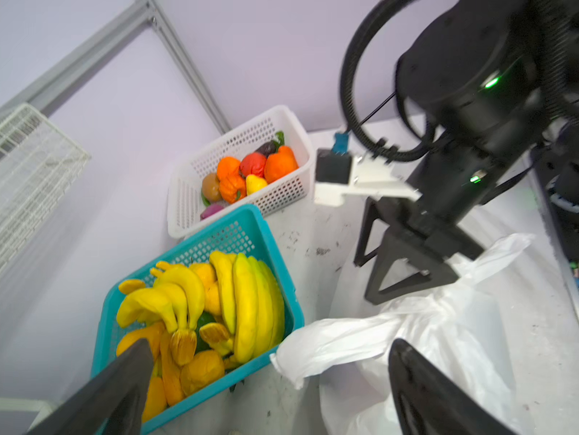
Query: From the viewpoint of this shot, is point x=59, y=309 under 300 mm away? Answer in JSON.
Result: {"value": false}
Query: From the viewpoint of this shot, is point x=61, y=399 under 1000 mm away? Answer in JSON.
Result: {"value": true}
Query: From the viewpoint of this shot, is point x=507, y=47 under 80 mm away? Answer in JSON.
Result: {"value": false}
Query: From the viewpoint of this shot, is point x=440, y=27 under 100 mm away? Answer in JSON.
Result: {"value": false}
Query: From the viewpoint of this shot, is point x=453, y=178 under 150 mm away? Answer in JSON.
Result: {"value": false}
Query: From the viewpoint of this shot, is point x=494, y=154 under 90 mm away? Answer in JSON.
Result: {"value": false}
